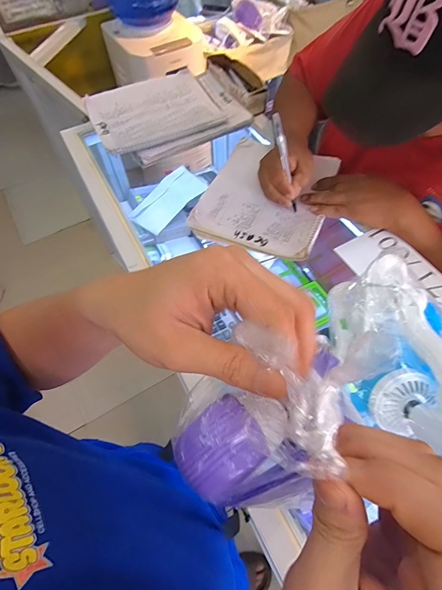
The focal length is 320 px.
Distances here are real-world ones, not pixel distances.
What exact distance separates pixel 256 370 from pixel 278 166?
16.04 inches

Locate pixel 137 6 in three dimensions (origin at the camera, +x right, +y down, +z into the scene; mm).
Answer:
(-301, -1043, 1142)

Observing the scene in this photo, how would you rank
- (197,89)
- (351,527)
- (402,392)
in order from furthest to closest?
(197,89), (402,392), (351,527)

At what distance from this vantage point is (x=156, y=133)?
604mm

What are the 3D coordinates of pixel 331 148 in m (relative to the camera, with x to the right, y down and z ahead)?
(0.209, -0.276, 0.597)

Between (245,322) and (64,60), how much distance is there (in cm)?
164.2

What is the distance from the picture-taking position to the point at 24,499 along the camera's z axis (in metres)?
0.191

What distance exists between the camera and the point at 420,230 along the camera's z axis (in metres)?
0.492

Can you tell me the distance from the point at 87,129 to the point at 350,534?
0.781 meters

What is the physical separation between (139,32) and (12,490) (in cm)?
157.5

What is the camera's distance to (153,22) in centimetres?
122.4

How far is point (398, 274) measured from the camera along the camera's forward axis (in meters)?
0.356

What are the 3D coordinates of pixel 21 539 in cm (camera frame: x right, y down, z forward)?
(-11.0, 13.5, 17.5)

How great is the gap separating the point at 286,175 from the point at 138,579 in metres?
0.498

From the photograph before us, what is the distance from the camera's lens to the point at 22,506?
0.187 meters

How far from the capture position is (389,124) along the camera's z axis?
1.183 ft

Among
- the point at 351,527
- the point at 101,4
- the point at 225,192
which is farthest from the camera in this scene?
the point at 101,4

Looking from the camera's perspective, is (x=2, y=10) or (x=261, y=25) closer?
(x=2, y=10)

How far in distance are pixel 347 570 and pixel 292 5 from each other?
1966 millimetres

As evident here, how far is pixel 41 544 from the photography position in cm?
18.1

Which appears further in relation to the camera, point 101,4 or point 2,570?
point 101,4

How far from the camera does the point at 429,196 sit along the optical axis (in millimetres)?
489
